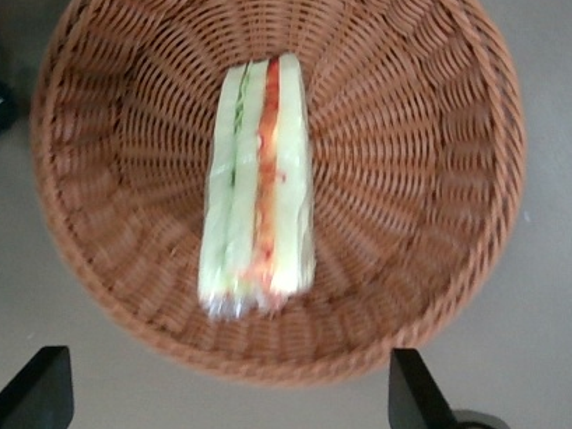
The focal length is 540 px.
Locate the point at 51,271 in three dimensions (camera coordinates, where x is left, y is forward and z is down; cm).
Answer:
(18.0, 41.4, 4.4)

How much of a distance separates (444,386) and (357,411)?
0.067 m

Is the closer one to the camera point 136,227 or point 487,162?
point 487,162

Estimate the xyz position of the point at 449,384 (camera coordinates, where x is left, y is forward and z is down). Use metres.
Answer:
(-0.120, 0.407, 0.125)

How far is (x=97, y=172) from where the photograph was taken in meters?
0.362

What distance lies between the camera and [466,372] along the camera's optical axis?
1.322 ft

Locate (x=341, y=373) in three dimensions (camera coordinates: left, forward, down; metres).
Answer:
(-0.035, 0.350, 0.100)

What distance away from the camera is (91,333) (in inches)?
16.77

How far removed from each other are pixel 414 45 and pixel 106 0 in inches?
7.31

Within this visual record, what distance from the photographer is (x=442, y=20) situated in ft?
0.971

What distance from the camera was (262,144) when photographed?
292mm

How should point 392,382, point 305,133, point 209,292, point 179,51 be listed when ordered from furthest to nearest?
point 179,51, point 305,133, point 209,292, point 392,382

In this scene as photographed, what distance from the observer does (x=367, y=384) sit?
1.357 feet

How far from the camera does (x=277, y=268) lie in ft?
0.863

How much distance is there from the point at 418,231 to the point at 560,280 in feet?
0.346

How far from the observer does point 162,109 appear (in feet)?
1.172

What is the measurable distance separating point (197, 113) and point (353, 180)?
0.367 ft

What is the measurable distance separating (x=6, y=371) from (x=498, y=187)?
401mm

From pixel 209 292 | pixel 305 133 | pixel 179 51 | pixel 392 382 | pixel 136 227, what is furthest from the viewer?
pixel 136 227

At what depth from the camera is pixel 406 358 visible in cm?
14.0

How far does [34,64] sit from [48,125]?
0.240ft

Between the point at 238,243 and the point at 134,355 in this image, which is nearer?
the point at 238,243

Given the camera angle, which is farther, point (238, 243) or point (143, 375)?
point (143, 375)
